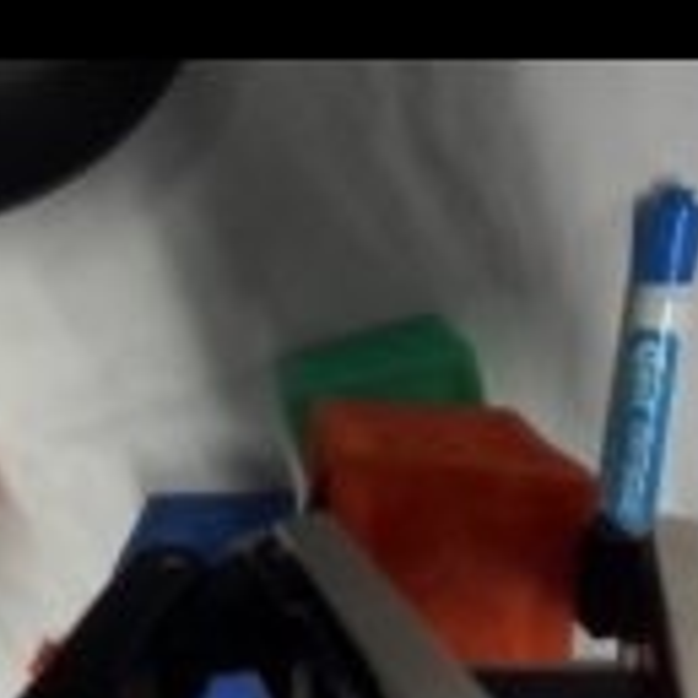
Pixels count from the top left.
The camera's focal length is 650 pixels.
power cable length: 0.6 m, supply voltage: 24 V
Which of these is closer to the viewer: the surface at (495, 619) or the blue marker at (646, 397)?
the surface at (495, 619)

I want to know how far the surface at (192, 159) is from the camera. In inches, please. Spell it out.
eight inches

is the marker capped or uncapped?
The marker looks capped.

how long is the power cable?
The power cable is 0.6 m long.

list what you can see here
A green block, a red-orange block, something flat and blue, a blue and white marker, a curved black object, gripper parts and a pale wrinkled surface.

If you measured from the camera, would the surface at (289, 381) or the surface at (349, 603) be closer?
the surface at (349, 603)

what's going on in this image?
A wrist or gripper camera looks down at coloured blocks and a blue and white marker on a pale, wrinkled cloth-like surface, with dark gripper parts at the bottom and a round black object in the top left.

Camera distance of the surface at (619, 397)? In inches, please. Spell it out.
nine inches

